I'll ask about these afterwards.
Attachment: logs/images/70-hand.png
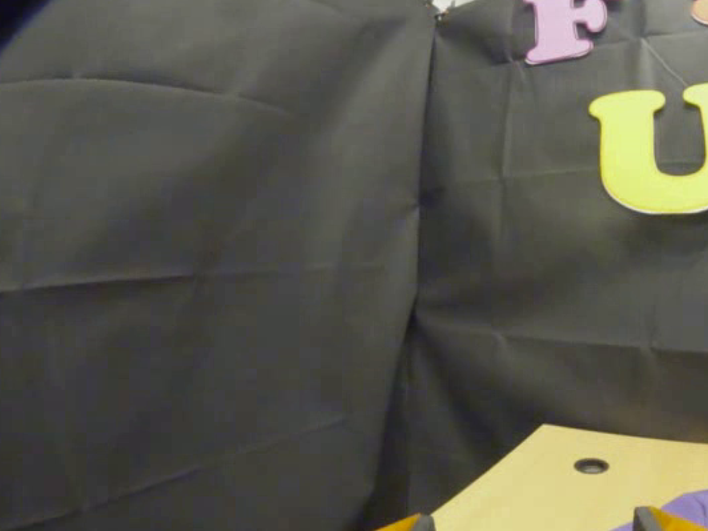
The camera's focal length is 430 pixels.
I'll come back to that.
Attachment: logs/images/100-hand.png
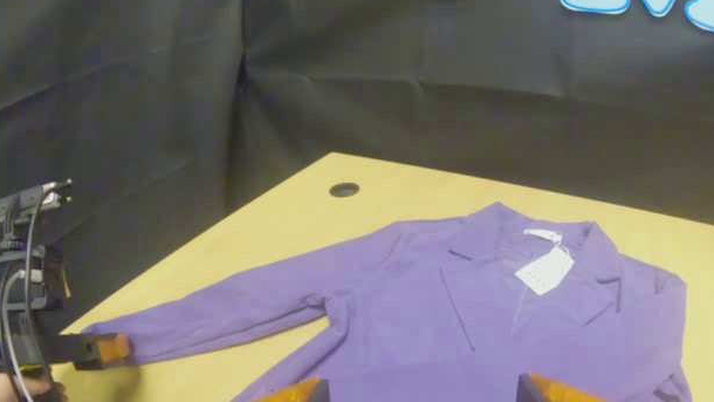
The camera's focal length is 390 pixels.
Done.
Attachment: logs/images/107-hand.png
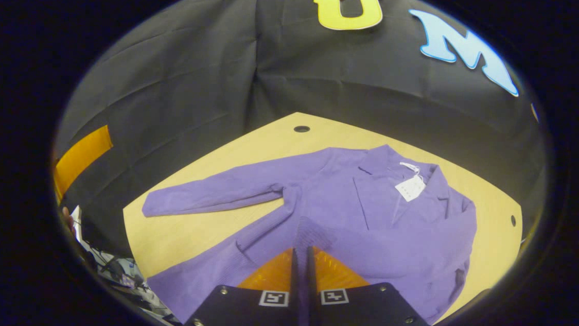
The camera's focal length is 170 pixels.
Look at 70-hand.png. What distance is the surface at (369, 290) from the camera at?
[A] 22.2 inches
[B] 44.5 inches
[B]
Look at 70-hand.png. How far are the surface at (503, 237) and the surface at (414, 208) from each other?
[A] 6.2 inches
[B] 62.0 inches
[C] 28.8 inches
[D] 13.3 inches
[D]
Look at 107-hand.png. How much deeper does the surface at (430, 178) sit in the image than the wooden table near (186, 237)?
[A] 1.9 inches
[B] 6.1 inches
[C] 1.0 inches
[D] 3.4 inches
[A]
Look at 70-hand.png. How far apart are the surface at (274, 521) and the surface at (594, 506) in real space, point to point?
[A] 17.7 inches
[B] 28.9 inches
[B]
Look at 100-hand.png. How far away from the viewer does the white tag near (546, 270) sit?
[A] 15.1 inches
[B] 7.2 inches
[A]
